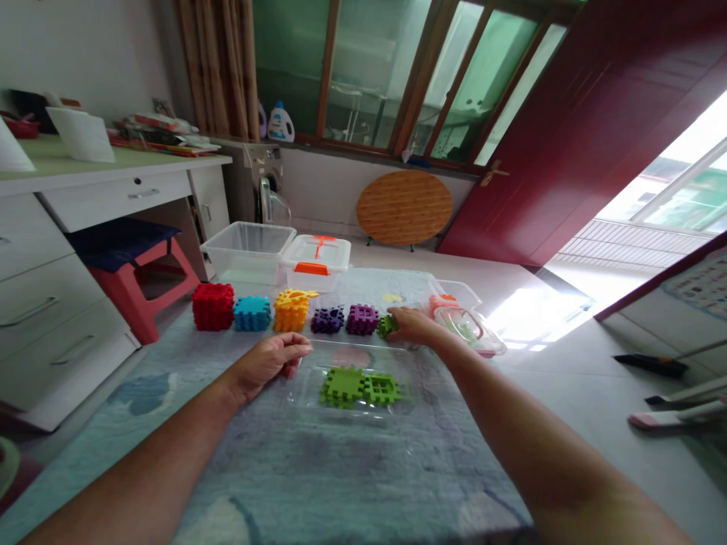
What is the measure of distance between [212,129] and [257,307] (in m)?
1.964

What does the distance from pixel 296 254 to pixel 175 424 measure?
1.330ft

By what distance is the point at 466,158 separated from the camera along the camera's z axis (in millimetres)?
2041

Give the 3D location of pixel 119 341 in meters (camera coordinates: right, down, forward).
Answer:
(-0.816, 0.306, 0.768)

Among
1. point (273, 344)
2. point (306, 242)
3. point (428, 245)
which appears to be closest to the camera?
point (273, 344)

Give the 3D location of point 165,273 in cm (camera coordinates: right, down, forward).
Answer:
(-107.2, 0.6, 124.0)

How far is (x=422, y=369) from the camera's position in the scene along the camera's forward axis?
423 millimetres

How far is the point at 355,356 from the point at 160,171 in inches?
36.31

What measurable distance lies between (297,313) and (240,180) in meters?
1.241

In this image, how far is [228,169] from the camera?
1.173 meters

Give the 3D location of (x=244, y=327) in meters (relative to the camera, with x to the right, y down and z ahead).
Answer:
(-0.213, 0.131, 0.416)

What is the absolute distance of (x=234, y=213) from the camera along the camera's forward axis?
4.318 feet

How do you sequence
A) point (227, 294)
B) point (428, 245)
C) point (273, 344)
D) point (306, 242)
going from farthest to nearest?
point (428, 245), point (306, 242), point (227, 294), point (273, 344)

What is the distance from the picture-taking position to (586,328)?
1808 mm

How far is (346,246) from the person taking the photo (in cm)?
61.1

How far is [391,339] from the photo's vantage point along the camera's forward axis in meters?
0.459

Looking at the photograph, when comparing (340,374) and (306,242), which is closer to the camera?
(340,374)

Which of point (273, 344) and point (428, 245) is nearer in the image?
point (273, 344)

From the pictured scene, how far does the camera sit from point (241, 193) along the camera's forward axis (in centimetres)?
128.0

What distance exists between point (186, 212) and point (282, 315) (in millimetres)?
942

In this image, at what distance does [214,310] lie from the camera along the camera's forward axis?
14.85 inches

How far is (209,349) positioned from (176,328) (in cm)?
8.8
